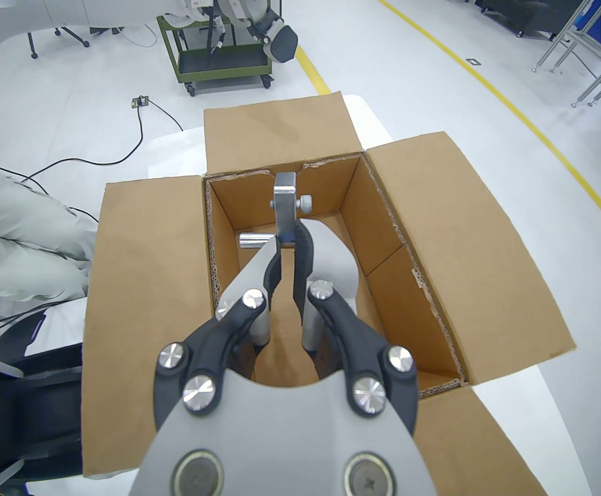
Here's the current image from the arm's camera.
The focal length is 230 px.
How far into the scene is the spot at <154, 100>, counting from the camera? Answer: 147.5 cm
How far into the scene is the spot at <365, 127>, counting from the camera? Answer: 54.0 cm
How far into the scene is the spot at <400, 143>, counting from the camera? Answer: 31.4 cm
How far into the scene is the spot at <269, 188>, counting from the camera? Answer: 34.6 cm
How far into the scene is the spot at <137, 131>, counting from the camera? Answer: 134.4 cm
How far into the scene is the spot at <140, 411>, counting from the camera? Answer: 18.6 cm
